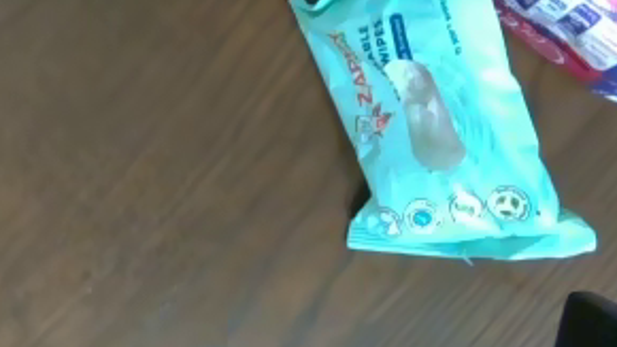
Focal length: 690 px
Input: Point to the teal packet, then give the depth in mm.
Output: (437, 105), 255 mm
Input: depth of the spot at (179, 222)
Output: 287 mm
